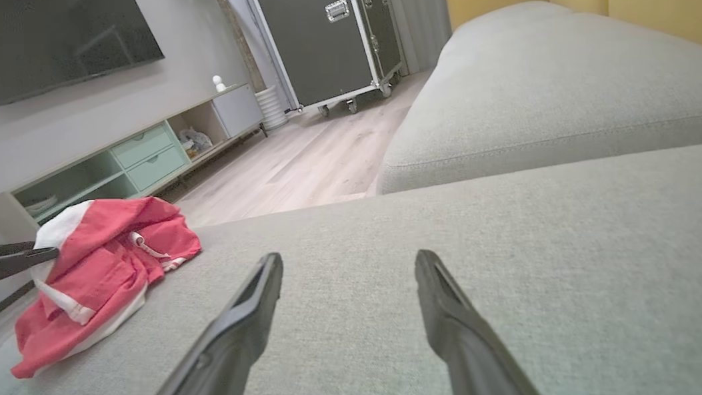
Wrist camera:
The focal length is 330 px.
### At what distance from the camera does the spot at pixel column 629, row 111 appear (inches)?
roughly 16.7 inches

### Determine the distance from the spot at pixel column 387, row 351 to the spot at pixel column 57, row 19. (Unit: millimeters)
roughly 2718 millimeters

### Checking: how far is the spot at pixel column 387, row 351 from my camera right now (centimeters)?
roughly 16.9 centimeters

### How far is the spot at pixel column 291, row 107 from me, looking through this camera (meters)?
roughly 3.660 meters

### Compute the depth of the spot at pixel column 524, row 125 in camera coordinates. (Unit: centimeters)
roughly 48.3 centimeters

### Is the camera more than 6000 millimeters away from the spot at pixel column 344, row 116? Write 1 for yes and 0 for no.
0

